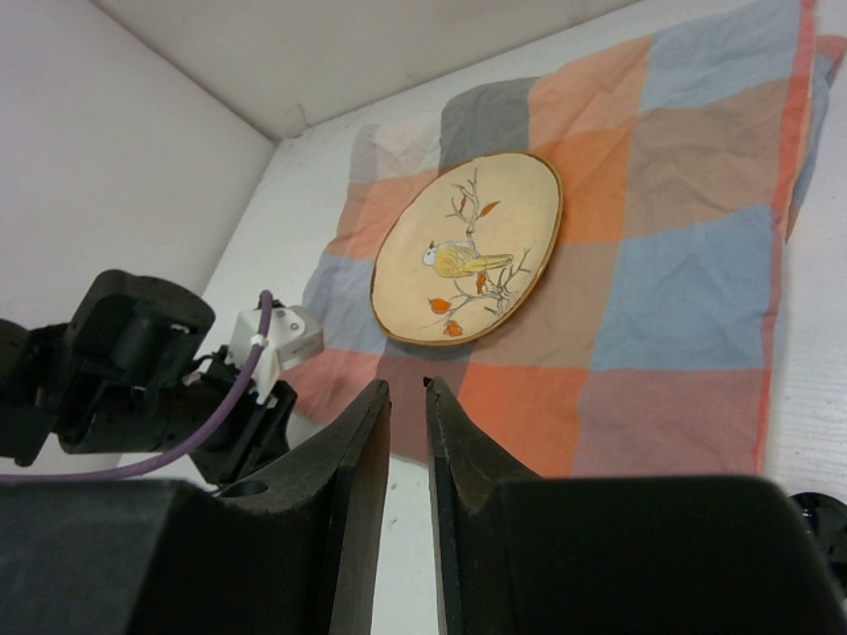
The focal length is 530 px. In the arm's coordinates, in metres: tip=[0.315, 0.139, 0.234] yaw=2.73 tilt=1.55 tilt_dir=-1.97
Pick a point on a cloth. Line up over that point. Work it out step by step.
Cloth: at (662, 330)
Where the gripper would land: (644, 543)
Error right in the picture: about 0.045 m
Error up in the picture: about 0.111 m
Picture right, in the arm's axes = (cos(yaw), sin(yaw)) = (cos(2.73), sin(2.73)) = (-0.916, 0.400)
Picture up, in the arm's axes = (-sin(yaw), cos(yaw)) = (-0.400, -0.916)
Move = error right * picture right + error up * picture up = 0.045 * (-0.916, 0.400) + 0.111 * (-0.400, -0.916) = (-0.086, -0.084) m
New position = tip + move = (0.315, 0.139) + (-0.086, -0.084) = (0.229, 0.055) m
Length of the move = sqrt((-0.086)^2 + (-0.084)^2) = 0.120 m
Lined up to begin with (within 0.02 m)? 0.120 >= 0.02, so no
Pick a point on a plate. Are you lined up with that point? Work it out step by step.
Plate: at (462, 252)
Where the gripper would land: (644, 543)
Error right in the picture: about -0.088 m
Error up in the picture: about 0.263 m
Picture right, in the arm's axes = (cos(yaw), sin(yaw)) = (cos(2.73), sin(2.73)) = (-0.916, 0.400)
Picture up, in the arm's axes = (-sin(yaw), cos(yaw)) = (-0.400, -0.916)
Move = error right * picture right + error up * picture up = -0.088 * (-0.916, 0.400) + 0.263 * (-0.400, -0.916) = (-0.025, -0.276) m
New position = tip + move = (0.315, 0.139) + (-0.025, -0.276) = (0.290, -0.137) m
Length of the move = sqrt((-0.025)^2 + (-0.276)^2) = 0.277 m
Lined up (within 0.02 m)? 0.277 >= 0.02, so no
